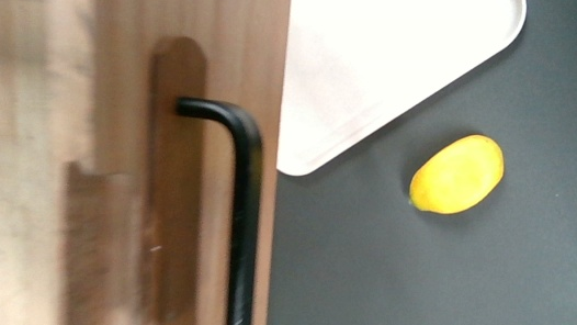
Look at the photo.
Which would be the incorrect pick if the instruction was 'take the one on the left in this view', the lemon or the thin black bar handle?
[a] the thin black bar handle [b] the lemon
b

If I want to set a napkin beside the lemon on the side away from the thin black bar handle, which side of the lemon is that in the image, left or right?
[a] right [b] left
a

If the white tray at (400, 10) were pushed sideways toward the image's middle, would it go left or right?
[a] right [b] left
b

If the two were slid sideways, each keeping its distance from the camera, until they overlapped in the picture, which of the thin black bar handle or the lemon would be on top?
[a] the thin black bar handle [b] the lemon
a

